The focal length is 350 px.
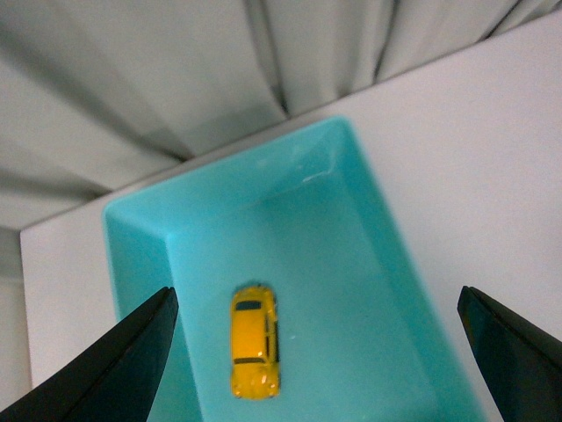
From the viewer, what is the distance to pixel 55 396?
6.1 cm

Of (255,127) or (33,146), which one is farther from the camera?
(255,127)

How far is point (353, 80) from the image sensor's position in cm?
39.6

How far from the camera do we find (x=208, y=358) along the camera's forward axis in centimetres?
35.9

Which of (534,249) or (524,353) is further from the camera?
(534,249)

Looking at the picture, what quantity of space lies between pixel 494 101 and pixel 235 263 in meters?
0.34

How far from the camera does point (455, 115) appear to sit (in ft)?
1.30

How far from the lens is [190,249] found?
15.73 inches

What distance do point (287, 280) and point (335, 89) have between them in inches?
8.66

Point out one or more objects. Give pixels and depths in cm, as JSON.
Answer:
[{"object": "yellow beetle toy", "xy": [255, 354], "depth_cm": 31.5}]

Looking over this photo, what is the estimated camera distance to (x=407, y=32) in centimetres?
33.8

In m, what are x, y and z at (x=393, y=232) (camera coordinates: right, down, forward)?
(0.092, 0.013, 0.285)

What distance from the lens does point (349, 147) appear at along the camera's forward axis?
33.1cm

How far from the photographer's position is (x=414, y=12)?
31.3cm

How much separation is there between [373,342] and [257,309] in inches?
4.62

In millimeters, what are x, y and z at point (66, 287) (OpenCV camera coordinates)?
(-258, 85, 418)

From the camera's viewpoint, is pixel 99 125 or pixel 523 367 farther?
pixel 99 125

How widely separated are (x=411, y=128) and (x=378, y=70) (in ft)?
0.25
